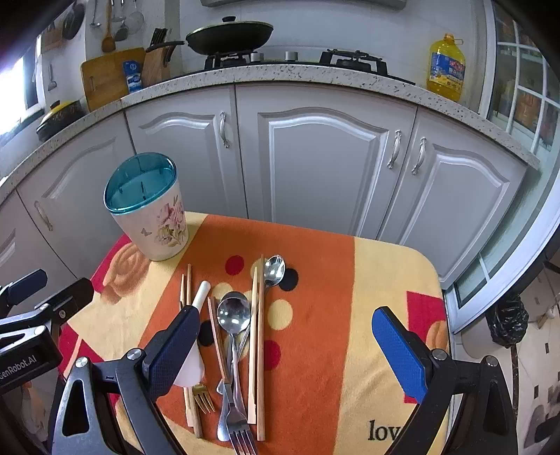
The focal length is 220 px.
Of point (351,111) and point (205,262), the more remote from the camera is point (351,111).
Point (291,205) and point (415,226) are 41cm apart.
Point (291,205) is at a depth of 66cm.
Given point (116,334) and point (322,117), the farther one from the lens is point (322,117).
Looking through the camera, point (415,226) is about 59cm away.
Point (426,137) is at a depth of 39cm.
